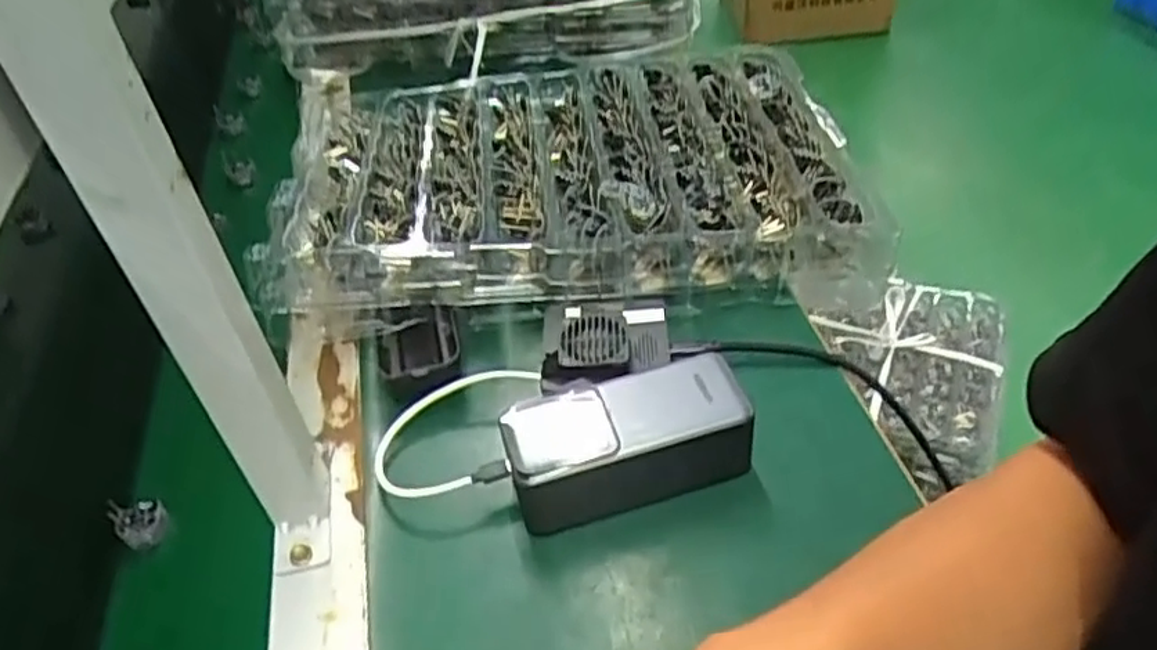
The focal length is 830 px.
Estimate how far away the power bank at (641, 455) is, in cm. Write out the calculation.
Edges: (511, 474), (752, 405)
True span ≈ 13.9 cm
Span in the image = √((752 − 511)² + (474 − 405)²) = 251 px
Depth = focal length × true span / span in the image = 830 × 13.9 / 251 = 46.0 cm
